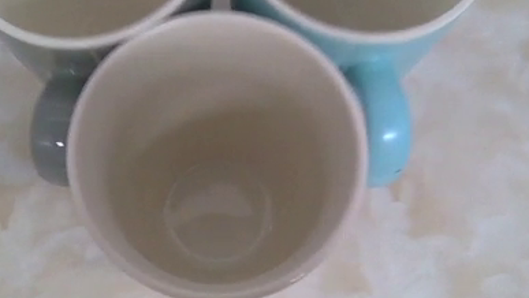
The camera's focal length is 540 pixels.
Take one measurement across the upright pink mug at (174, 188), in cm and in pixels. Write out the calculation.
Actual size ~ 7.4 cm
Opposite edges: (72, 115), (300, 279)
Size in pixels = sqrt((300 - 72)**2 + (279 - 115)**2) = 281 px
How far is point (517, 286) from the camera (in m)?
0.23
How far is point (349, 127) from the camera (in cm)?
14.9
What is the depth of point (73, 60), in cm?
15.9
